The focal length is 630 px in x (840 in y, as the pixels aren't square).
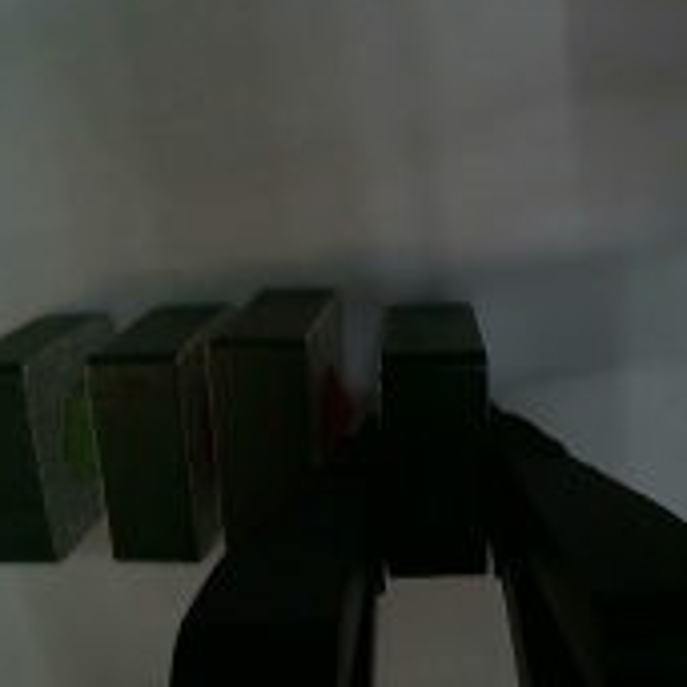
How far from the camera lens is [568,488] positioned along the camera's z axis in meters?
0.097

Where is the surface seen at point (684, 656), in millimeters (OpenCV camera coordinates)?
(38, 27, 67)

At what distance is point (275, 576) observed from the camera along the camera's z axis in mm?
82

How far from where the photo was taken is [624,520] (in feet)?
0.282

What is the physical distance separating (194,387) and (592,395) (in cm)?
9.9

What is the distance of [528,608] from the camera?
108mm

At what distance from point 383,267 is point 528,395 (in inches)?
1.80

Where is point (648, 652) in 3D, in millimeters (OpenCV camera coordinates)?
(34, 26, 67)

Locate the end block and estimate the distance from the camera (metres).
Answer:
(435, 367), 0.111 metres

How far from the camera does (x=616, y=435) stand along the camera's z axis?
0.160 metres

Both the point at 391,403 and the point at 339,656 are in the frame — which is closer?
the point at 339,656

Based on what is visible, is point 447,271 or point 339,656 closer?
point 339,656

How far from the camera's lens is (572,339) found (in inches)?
6.16

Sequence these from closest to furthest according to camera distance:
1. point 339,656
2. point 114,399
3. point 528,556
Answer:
point 339,656, point 528,556, point 114,399

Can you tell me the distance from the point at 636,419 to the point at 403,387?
0.264ft

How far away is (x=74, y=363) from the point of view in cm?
15.5

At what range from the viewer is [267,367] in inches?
4.87

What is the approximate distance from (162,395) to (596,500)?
0.084m
